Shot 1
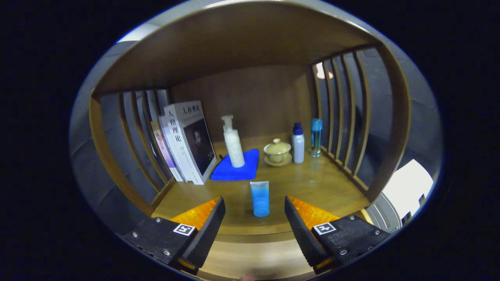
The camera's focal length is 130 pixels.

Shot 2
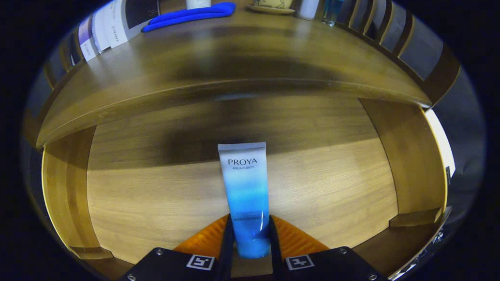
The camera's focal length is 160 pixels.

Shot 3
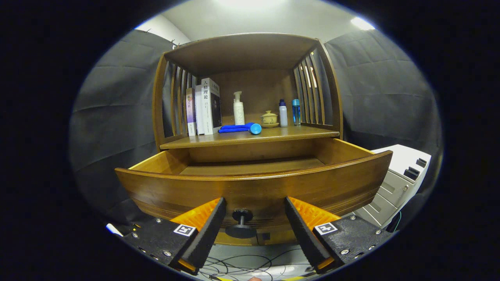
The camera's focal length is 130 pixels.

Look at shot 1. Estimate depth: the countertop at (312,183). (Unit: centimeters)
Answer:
27.8 centimeters
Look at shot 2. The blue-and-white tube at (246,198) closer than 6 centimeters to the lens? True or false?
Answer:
false
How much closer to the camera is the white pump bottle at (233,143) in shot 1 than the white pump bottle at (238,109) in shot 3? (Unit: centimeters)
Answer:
16.2 centimeters
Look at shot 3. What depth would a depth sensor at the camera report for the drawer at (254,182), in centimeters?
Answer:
13.4 centimeters
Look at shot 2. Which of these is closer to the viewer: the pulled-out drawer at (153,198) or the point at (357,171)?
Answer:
the pulled-out drawer at (153,198)
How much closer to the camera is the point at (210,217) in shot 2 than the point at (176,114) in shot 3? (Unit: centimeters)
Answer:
28.1 centimeters
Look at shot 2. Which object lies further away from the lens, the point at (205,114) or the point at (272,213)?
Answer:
the point at (205,114)
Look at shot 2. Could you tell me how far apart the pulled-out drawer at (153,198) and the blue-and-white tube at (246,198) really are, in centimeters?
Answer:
11.4 centimeters
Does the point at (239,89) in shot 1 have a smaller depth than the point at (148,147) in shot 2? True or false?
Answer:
false
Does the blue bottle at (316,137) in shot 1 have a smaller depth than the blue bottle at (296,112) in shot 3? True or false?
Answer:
true
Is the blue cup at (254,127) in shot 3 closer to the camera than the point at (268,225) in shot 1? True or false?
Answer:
false
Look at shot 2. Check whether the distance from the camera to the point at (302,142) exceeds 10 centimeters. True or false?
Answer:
true
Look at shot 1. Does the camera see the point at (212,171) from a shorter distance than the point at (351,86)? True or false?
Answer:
false
